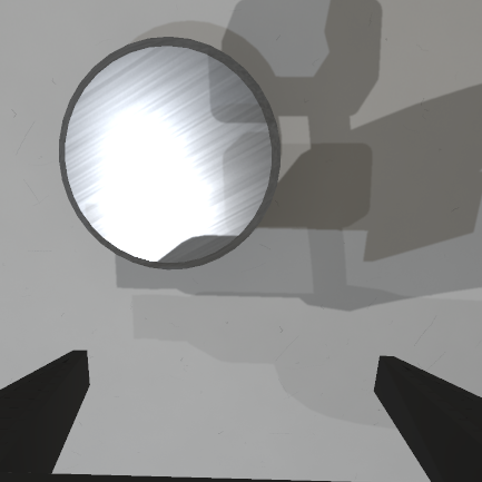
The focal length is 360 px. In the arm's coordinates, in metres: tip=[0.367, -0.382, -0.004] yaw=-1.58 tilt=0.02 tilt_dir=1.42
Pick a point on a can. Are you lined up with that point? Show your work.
Can: at (169, 153)
Spot straight below the gripper: (223, 293)
Error right in the picture ≈ -0.024 m
Error up in the picture ≈ 0.067 m
Picture right, in the arm's axes = (cos(yaw), sin(yaw)) = (cos(-1.58), sin(-1.58)) = (-0.009, -1.000)
Picture up, in the arm's axes = (-sin(yaw), cos(yaw)) = (1.000, -0.009)
Move = error right × picture right + error up × picture up = -0.024 × (-0.009, -1.000) + 0.067 × (1.000, -0.009) = (0.067, 0.023) m
New position = tip + move = (0.367, -0.382) + (0.067, 0.023) = (0.434, -0.359) m
Length of the move = √(0.067² + 0.023²) = 0.071 m
Lined up (within 0.02 m)? 0.071 ≥ 0.02, so no
